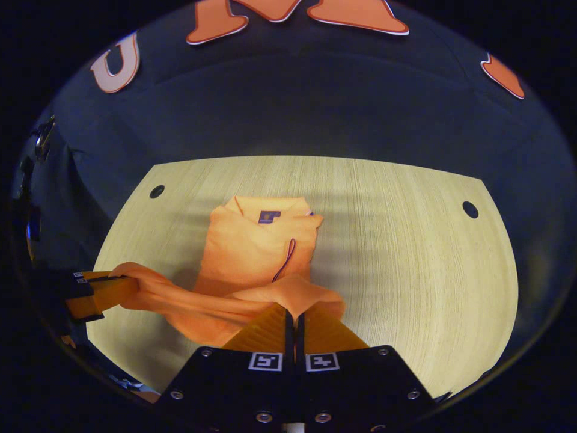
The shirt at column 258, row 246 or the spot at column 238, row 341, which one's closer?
spot at column 238, row 341
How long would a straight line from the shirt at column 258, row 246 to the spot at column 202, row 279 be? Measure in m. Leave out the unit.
0.121
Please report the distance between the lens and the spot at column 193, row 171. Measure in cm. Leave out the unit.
50.4
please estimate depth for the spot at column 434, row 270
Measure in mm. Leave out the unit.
261
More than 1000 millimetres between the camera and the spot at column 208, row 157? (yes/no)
no
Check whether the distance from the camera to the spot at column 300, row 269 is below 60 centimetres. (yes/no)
yes
